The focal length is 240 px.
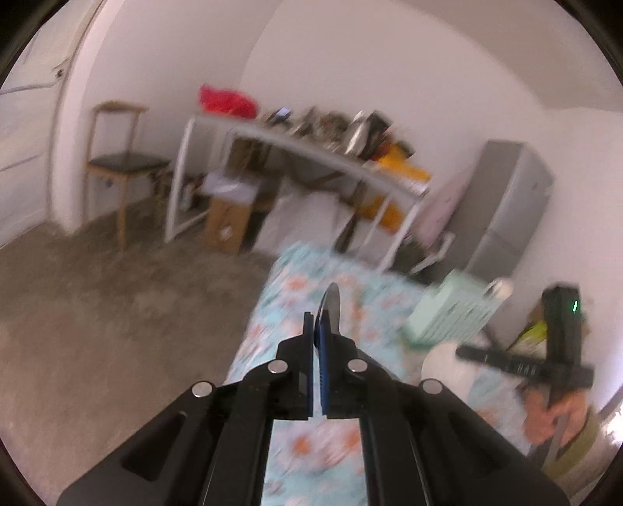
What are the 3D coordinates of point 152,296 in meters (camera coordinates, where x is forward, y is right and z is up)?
(0.813, -0.647, -0.137)

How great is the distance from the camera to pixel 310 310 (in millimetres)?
358

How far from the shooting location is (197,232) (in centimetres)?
135.0

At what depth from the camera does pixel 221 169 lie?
1.235 meters

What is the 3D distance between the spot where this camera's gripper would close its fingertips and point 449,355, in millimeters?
199

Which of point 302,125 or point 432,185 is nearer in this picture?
point 302,125

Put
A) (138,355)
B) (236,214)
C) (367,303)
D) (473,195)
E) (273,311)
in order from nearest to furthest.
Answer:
(273,311) → (367,303) → (138,355) → (236,214) → (473,195)

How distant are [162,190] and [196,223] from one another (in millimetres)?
332

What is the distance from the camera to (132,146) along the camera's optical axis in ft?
3.402

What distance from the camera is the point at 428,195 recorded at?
2.068m

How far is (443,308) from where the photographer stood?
33.8 centimetres

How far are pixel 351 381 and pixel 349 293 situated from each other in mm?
385

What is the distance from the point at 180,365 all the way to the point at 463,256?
2.114m

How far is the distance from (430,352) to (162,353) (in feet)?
2.532

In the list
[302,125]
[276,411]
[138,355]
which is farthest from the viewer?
[302,125]

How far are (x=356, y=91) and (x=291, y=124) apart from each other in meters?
1.000

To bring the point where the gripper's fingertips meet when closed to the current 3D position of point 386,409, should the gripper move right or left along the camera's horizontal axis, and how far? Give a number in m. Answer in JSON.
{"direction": "right", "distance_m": 0.021}

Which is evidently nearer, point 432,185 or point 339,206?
point 339,206

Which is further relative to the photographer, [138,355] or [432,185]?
[432,185]

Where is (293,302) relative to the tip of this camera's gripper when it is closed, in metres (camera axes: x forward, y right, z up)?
(0.231, -0.027, -0.026)

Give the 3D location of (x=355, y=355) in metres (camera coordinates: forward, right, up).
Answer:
(0.086, 0.017, -0.036)

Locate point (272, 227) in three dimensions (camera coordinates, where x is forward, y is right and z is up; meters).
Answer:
(1.363, -0.227, 0.204)

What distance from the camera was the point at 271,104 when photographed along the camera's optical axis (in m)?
1.851

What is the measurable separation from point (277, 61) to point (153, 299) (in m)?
2.238

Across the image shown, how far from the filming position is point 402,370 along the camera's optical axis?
315 millimetres

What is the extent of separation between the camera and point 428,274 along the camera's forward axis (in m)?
2.196

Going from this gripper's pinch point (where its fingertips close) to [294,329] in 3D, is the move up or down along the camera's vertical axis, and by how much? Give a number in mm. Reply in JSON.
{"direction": "down", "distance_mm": 54}
